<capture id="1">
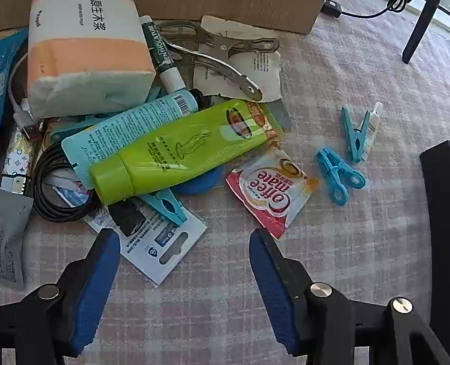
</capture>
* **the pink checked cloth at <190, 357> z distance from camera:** 191 mm
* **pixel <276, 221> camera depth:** 222 mm
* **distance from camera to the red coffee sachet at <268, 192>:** 225 mm
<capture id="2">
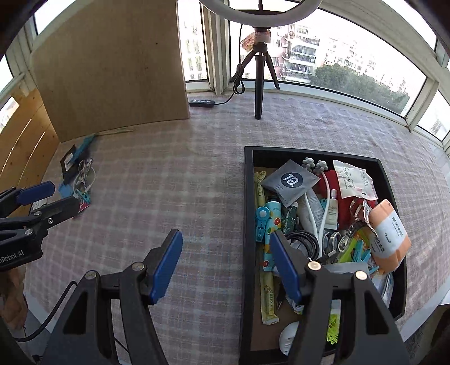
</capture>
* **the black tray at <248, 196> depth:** 247 mm
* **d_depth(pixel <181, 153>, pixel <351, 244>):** 158 mm
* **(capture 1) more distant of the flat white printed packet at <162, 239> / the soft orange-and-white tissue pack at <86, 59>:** the flat white printed packet
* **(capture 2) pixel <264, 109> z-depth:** 418 mm
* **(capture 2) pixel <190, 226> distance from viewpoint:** 276 mm
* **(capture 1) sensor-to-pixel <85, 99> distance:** 163 mm
